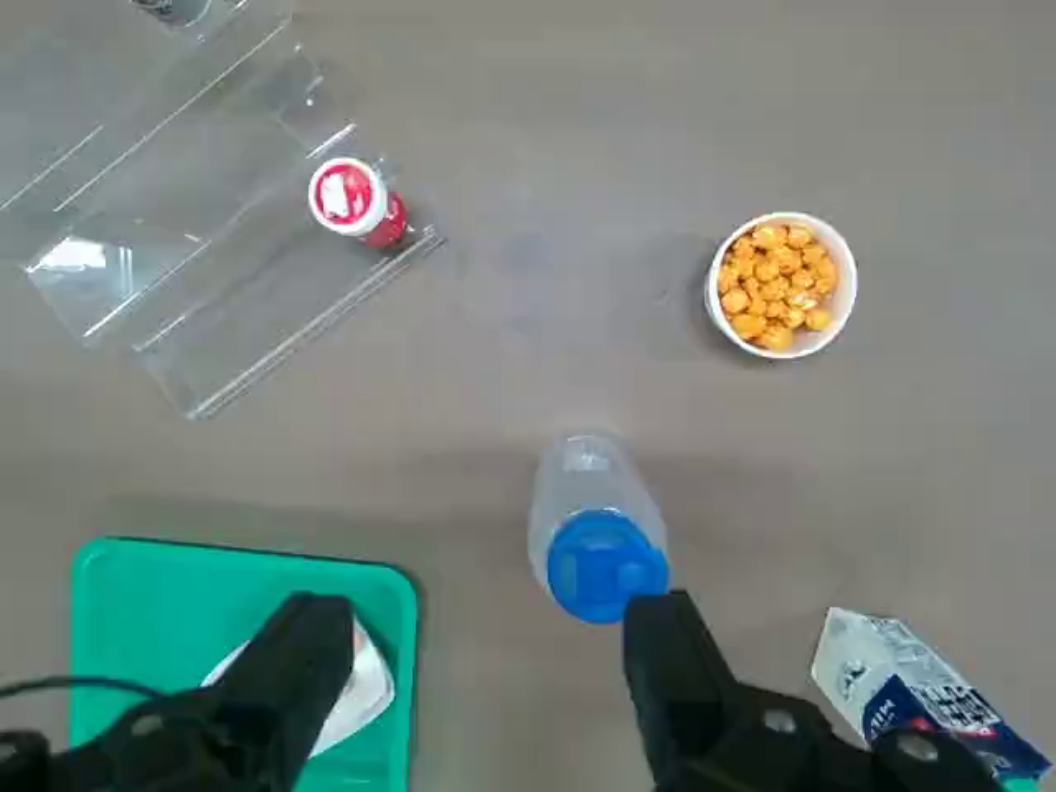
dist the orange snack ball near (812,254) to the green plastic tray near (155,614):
69 centimetres
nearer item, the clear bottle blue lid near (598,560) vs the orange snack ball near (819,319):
the clear bottle blue lid
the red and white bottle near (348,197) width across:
5 centimetres
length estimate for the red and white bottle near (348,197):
9 centimetres
